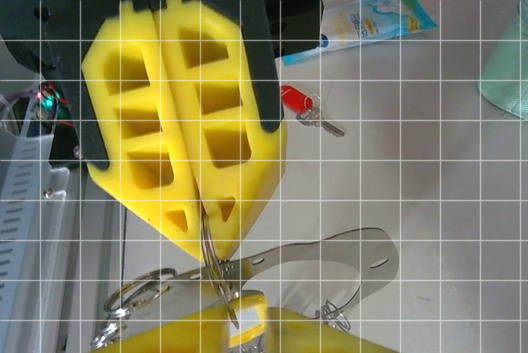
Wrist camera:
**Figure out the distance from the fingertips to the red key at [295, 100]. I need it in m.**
roughly 0.312 meters

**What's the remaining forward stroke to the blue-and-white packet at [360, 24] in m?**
I'd say 0.383 meters.

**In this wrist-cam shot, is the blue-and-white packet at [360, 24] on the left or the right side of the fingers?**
It's right for the blue-and-white packet at [360, 24].

